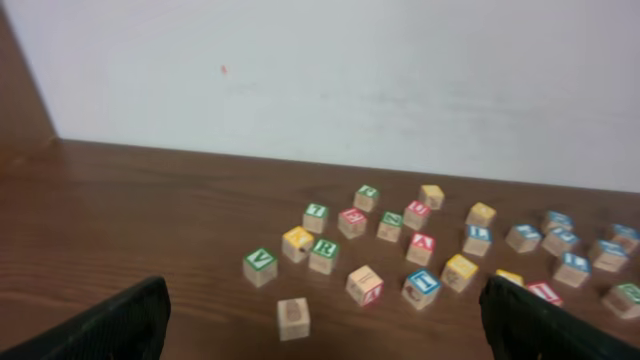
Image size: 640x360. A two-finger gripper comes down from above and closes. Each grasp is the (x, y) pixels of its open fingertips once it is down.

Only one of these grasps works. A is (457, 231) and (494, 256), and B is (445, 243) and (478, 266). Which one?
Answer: A

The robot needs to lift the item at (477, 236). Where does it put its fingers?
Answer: [[454, 240], [492, 249]]

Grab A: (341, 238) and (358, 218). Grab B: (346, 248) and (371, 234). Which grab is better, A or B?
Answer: A

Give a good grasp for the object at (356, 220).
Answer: [[330, 236], [371, 221]]

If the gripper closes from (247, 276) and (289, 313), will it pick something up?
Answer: No

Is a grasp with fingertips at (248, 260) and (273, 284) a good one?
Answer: Yes

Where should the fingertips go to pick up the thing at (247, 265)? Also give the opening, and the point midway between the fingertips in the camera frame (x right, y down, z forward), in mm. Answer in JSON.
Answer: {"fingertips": [[244, 253], [278, 292]], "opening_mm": 77, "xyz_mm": [-77, 114, 407]}

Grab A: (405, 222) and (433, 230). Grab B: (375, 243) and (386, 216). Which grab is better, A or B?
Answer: B

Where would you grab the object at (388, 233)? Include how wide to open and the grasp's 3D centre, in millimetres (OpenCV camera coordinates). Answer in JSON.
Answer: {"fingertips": [[372, 225], [405, 237]], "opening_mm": 51, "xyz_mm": [101, 76, 489]}

